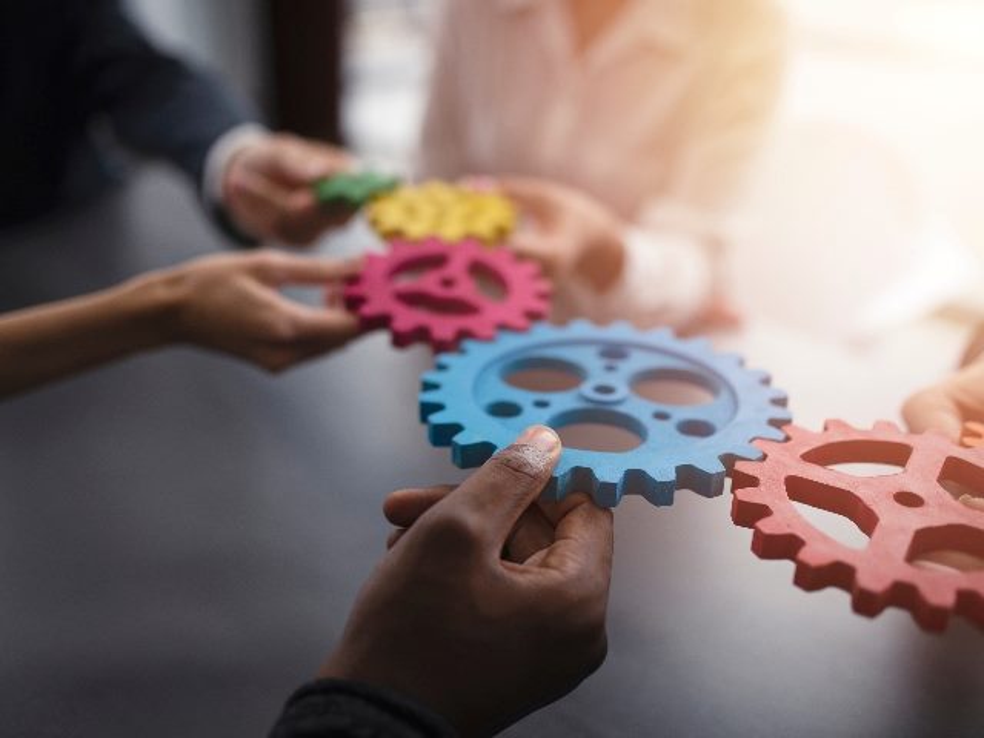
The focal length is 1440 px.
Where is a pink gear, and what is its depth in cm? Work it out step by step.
Position in the image: (446, 292)
Opposite edges: (345, 292), (549, 292)
Span in the image = 549 − 345 = 204 px
Physical span ≈ 10.7 cm
Distance from the camera = focal length × physical span / span in the image = 1440 × 10.7 / 204 = 75.5 cm
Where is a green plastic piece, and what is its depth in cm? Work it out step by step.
Position in the image: (352, 188)
Opposite edges: (315, 194), (398, 182)
Span in the image = √((398 − 315)² + (194 − 182)²) = 84 px
Physical span ≈ 5.2 cm
Distance from the camera = focal length × physical span / span in the image = 1440 × 5.2 / 84 = 89.1 cm
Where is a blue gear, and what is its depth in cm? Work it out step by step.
Position in the image: (605, 398)
Opposite edges: (423, 389), (789, 420)
Span in the image = √((789 − 423)² + (420 − 389)²) = 367 px
Physical span ≈ 16.8 cm
Distance from the camera = focal length × physical span / span in the image = 1440 × 16.8 / 367 = 65.9 cm
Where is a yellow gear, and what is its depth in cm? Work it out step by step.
Position in the image: (442, 214)
Opposite edges: (368, 211), (515, 217)
Span in the image = √((515 − 368)² + (217 − 211)²) = 147 px
Physical span ≈ 8.8 cm
Distance from the camera = focal length × physical span / span in the image = 1440 × 8.8 / 147 = 86.2 cm
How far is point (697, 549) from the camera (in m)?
0.666
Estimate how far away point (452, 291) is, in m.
0.744
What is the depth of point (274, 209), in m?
0.941
